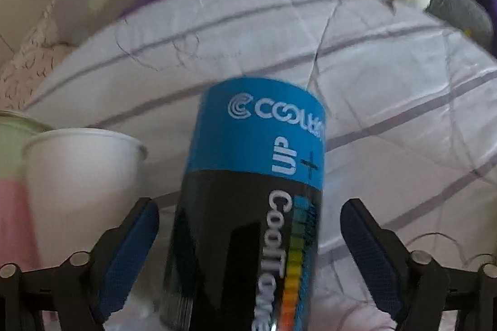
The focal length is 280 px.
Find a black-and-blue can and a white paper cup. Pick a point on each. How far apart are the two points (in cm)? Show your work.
Black-and-blue can: pixel (242, 253), depth ≈ 8.6 cm
White paper cup: pixel (81, 174), depth ≈ 10.2 cm
Offset in the image plane ≈ 7.2 cm
Depth offset = 10.2 − 8.6 = 1.6 cm
Total distance = √(offset in the image plane² + depth offset²) = √(7.2² + 1.6²) = 7.4 cm
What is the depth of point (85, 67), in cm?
21.2
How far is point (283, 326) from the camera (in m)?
0.079
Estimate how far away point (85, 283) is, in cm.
6.3
